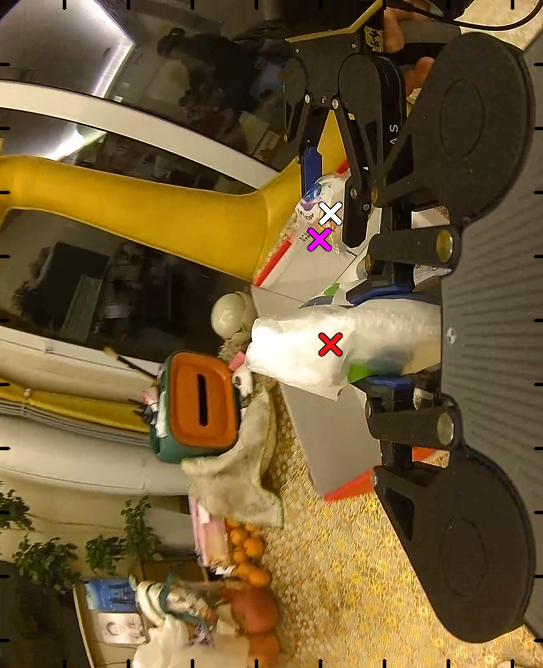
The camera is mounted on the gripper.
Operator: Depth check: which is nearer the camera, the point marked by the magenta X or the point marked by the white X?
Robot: point marked by the white X
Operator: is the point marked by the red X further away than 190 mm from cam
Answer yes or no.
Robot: No
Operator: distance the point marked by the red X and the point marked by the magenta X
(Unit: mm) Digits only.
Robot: 304
